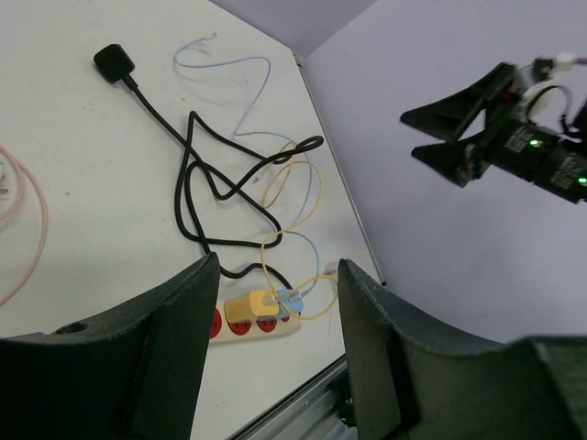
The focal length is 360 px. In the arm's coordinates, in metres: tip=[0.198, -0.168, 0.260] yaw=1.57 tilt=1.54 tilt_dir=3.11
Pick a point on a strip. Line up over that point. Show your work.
Strip: at (240, 327)
Going straight down, the gripper lands at: (47, 366)
Gap right in the picture ≈ 0.168 m
Gap up in the picture ≈ 0.073 m
Picture right, in the arm's axes = (cos(yaw), sin(yaw)) = (cos(1.57), sin(1.57)) = (0.001, 1.000)
Picture up, in the arm's axes = (-sin(yaw), cos(yaw)) = (-1.000, 0.001)
Move = gap right × picture right + gap up × picture up = 0.168 × (0.001, 1.000) + 0.073 × (-1.000, 0.001) = (-0.073, 0.168) m
Goal = tip + move = (0.198, -0.168) + (-0.073, 0.168) = (0.125, 0.000) m
Length of the move = √((-0.073)² + 0.168²) = 0.183 m
Already lined up (within 0.02 m)? 0.183 ≥ 0.02, so no
